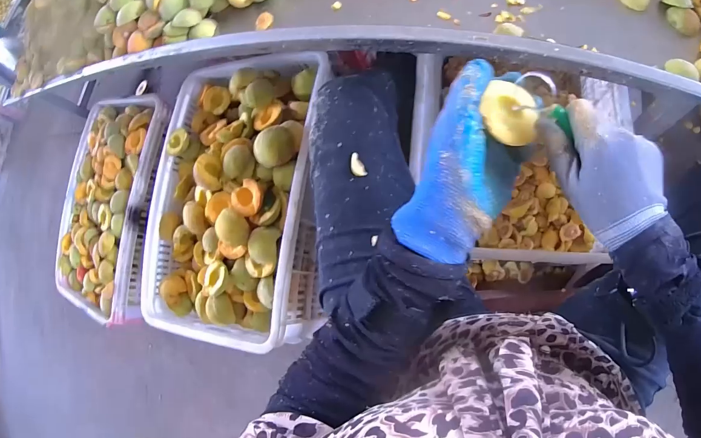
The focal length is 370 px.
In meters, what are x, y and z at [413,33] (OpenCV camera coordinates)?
(0.063, -0.216, 0.392)

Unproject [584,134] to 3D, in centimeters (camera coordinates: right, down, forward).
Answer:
(16.3, -6.3, 22.2)

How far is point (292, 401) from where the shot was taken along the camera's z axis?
277 millimetres

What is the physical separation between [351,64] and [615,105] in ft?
1.881

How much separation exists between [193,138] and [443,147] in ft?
2.078

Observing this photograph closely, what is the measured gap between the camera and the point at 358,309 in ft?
0.892

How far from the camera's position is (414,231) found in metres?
0.255

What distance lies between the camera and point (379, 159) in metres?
0.437

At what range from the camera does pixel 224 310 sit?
0.627 meters

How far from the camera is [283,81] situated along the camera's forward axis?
671 millimetres

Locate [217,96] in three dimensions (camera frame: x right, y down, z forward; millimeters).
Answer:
(-282, -245, 700)

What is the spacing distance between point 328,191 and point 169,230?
425 millimetres

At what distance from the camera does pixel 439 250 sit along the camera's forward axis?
0.255 m

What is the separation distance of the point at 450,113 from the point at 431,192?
0.190 feet

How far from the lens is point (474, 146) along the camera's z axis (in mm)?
244

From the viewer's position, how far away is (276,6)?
0.543 meters

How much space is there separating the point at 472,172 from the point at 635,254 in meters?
0.134

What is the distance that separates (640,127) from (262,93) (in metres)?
0.675
